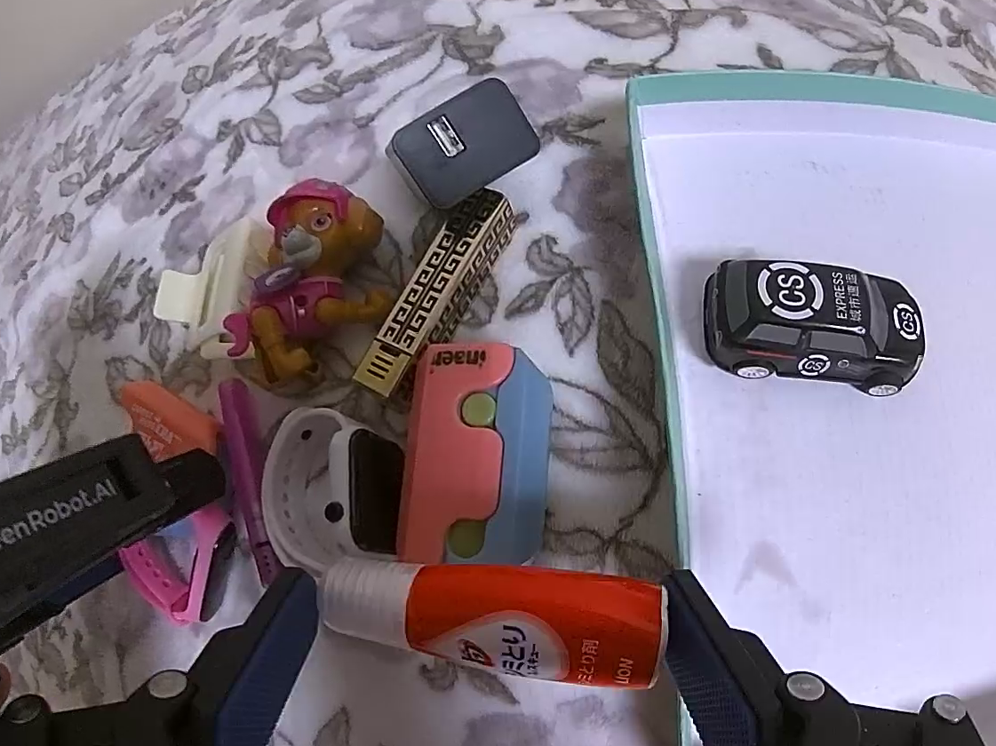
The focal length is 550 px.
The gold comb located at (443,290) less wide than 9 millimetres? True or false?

False.

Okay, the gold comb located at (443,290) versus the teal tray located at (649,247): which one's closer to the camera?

teal tray

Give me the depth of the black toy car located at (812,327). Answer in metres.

0.120

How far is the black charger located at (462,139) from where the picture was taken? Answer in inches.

6.0

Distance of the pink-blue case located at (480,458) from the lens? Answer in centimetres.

14.9

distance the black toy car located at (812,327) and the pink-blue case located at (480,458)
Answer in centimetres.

9.6

